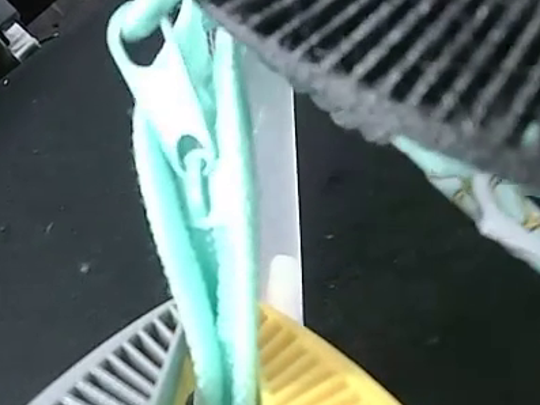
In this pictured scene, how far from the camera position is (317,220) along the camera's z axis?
0.293 meters

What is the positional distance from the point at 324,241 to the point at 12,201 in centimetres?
17.6

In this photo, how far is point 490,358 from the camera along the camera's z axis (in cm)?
25.5

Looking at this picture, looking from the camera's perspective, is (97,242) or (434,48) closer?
(434,48)

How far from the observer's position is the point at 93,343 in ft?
0.970

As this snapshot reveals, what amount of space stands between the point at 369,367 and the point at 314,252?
57mm

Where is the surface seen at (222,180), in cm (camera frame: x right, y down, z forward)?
(-0.8, -0.4, 10.2)

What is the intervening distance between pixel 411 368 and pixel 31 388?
178 mm

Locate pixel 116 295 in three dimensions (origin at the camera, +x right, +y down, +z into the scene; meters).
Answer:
(-0.076, 0.046, 0.303)

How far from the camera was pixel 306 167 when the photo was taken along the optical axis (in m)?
0.305

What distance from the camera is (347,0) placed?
62mm

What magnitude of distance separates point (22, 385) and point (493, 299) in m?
0.221

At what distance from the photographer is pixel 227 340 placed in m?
0.104

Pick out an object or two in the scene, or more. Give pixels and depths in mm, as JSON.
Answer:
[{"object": "pouch", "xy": [189, 203], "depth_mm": 104}]

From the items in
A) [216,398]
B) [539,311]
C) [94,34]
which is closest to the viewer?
[216,398]

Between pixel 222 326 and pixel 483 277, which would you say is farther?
pixel 483 277

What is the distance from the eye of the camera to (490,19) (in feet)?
0.183

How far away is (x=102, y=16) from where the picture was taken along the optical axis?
0.374 meters
